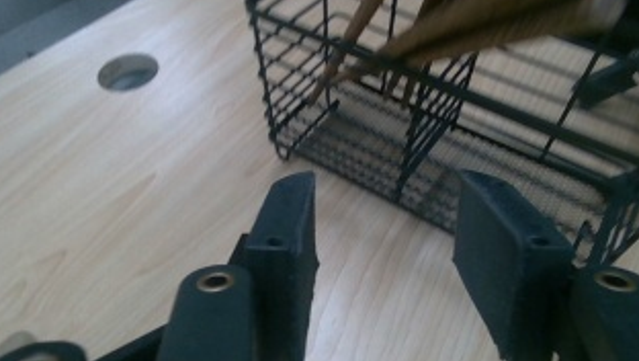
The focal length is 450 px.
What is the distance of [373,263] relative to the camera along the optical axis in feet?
0.874

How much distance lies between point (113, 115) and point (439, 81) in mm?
271

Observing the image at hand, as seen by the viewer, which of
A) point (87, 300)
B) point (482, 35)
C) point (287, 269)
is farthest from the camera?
point (87, 300)

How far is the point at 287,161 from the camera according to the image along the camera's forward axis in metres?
0.317

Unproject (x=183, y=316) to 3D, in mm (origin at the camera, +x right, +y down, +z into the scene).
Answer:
(-18, 18, 61)

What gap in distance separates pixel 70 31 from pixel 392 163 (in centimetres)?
151.9

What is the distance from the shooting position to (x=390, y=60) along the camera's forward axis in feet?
0.595

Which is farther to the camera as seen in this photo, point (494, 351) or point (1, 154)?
point (1, 154)

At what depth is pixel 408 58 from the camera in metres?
0.173

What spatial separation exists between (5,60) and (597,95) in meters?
1.601

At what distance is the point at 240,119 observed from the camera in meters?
0.344

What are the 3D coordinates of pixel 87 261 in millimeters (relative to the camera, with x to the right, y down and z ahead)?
(-140, 49, 274)

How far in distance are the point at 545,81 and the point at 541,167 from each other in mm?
97

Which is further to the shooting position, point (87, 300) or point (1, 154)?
point (1, 154)

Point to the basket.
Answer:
(439, 140)

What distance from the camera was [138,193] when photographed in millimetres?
304

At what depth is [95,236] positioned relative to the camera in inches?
11.18

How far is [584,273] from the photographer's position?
0.067 m
